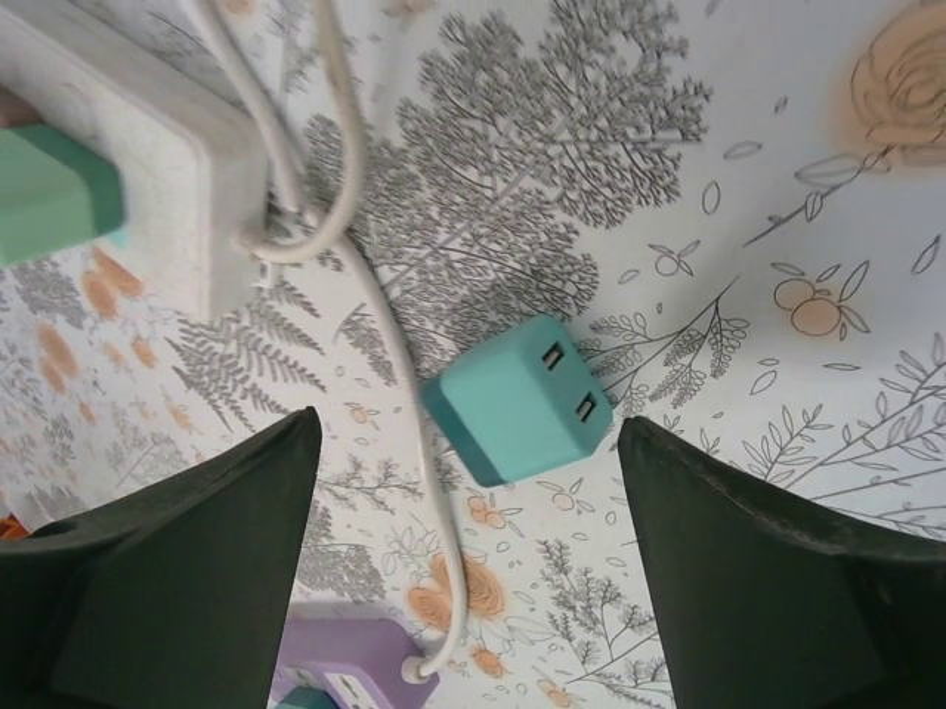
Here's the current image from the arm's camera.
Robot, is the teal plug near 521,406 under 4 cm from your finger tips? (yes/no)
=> Yes.
